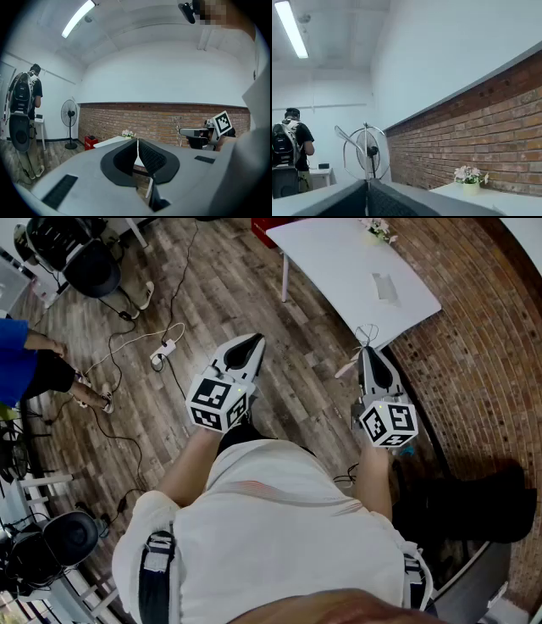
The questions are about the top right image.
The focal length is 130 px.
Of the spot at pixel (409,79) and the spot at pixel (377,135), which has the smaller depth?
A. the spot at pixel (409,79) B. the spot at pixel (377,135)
A.
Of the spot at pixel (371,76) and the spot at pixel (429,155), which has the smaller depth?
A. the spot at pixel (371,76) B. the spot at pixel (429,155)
B.
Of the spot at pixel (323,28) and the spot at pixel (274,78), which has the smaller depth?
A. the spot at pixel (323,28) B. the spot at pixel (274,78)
A.
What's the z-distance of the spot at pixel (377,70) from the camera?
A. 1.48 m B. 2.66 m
B.
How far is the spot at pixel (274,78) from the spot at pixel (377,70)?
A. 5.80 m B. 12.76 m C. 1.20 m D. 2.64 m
D.
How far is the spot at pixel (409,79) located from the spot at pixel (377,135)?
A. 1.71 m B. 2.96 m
A.
